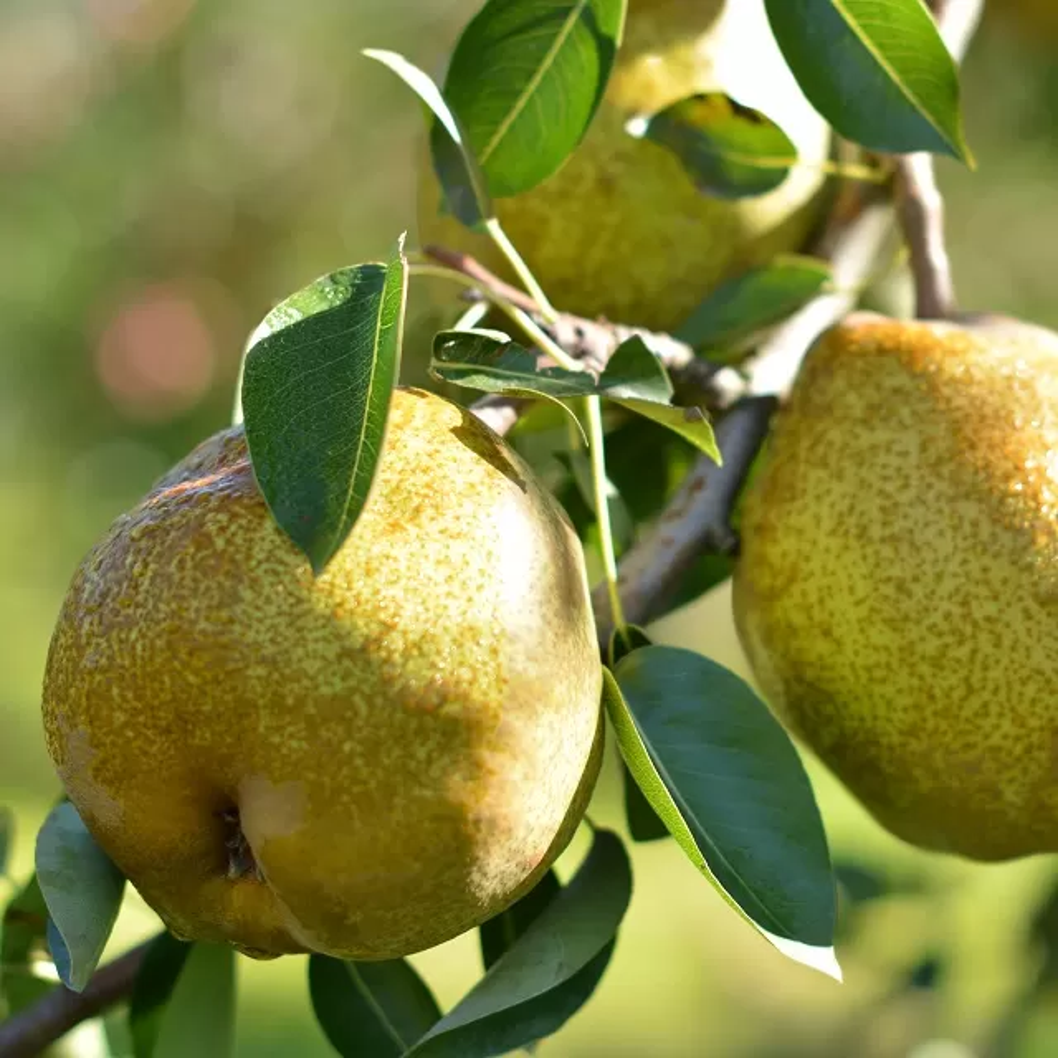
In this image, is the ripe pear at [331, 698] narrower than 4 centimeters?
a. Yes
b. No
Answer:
b. No
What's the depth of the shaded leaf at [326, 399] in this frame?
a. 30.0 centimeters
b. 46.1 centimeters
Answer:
a. 30.0 centimeters
